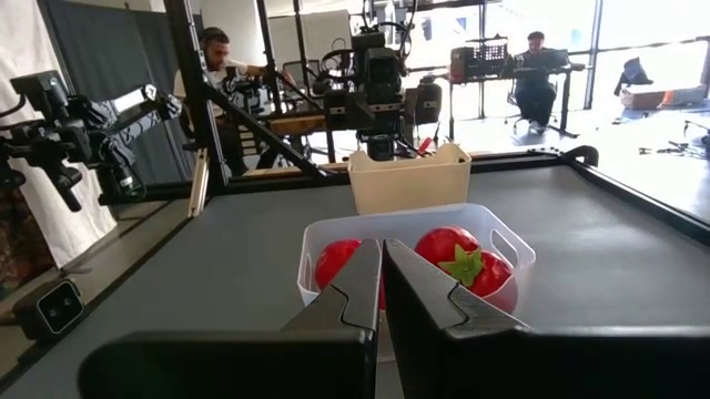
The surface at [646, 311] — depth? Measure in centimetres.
32.8 centimetres

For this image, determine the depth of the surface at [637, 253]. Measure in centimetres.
41.6 centimetres

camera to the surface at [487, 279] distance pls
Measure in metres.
0.292 metres

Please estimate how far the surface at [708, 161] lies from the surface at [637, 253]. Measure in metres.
3.074 metres

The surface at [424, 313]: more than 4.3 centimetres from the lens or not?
yep

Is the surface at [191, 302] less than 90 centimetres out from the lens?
yep

